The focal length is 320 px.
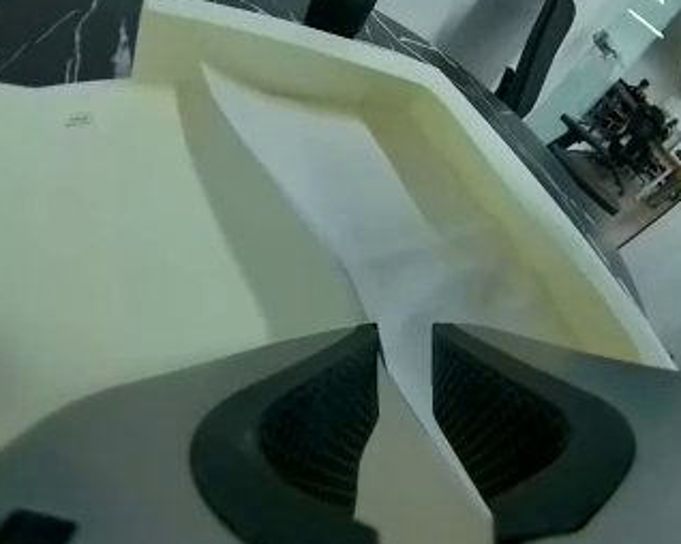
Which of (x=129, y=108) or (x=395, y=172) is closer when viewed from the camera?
(x=129, y=108)

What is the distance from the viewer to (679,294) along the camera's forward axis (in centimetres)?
153.7

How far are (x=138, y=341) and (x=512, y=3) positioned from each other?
1.264 meters

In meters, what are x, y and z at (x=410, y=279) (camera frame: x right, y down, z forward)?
(0.040, 0.005, 0.190)

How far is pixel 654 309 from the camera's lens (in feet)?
5.647

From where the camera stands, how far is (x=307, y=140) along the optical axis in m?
0.206

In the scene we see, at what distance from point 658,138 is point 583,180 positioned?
408.5 cm

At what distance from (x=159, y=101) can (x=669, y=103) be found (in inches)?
210.21

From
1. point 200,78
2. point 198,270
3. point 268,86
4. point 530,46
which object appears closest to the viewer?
point 198,270

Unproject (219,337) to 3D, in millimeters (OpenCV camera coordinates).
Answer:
(-49, 27, 135)

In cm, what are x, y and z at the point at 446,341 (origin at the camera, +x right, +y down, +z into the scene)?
(3.2, 2.3, 10.0)

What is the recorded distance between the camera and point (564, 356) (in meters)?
0.076

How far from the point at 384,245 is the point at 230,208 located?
0.090 metres

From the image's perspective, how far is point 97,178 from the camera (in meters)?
0.136

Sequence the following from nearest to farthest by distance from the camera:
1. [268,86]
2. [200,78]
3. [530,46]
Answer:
[200,78], [268,86], [530,46]

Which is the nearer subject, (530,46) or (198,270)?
(198,270)

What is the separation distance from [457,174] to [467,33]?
96.4 centimetres

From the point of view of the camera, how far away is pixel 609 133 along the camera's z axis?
297.4 cm

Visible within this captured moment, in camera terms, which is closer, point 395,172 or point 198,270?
point 198,270

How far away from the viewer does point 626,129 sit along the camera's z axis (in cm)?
276.8

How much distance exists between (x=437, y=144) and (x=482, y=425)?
0.207m

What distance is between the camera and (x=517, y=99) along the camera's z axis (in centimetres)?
71.1

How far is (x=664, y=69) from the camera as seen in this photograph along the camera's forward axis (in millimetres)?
2378
